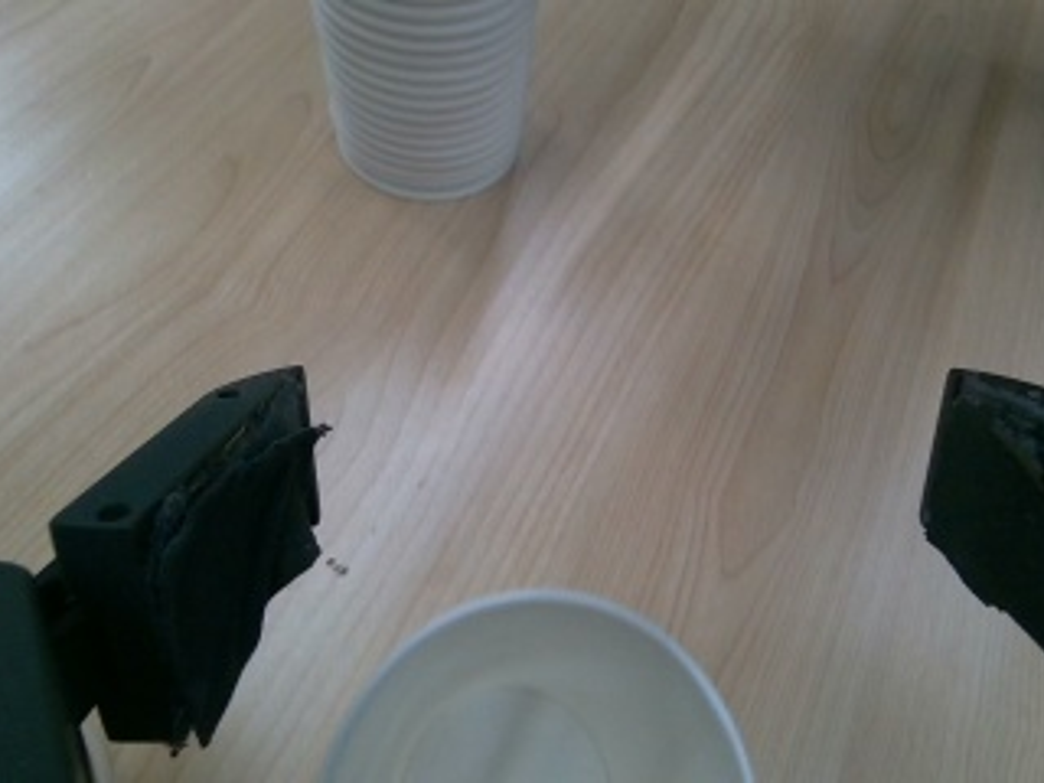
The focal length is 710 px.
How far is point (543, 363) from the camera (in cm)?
23.9
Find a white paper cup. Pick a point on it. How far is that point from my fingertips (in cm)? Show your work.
Where the fingertips would meet: pixel (608, 439), depth ≈ 11.4 cm
White paper cup: pixel (539, 693), depth ≈ 19.2 cm
Ahead = object depth - fingertip depth = 19.2 - 11.4 = 7.8 cm
Right of the fingertips ≈ -1.2 cm
Down from the fingertips ≈ 7.4 cm
Total distance = sqrt(ahead^2 + right^2 + down^2) = sqrt(7.8^2 + (-1.2)^2 + 7.4^2) = 10.8 cm
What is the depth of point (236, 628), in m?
0.076
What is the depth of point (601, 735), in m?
0.189
